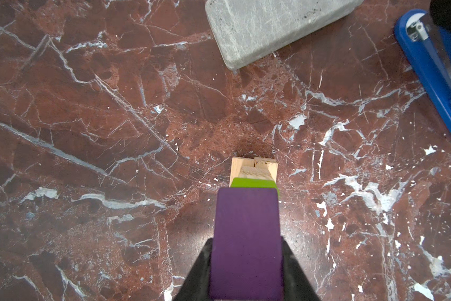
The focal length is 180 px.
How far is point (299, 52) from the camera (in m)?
0.22
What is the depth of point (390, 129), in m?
0.21
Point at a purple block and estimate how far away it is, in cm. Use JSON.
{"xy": [245, 277], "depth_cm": 7.2}
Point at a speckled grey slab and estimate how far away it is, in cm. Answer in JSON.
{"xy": [260, 15], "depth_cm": 18.4}
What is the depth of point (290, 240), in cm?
22.3
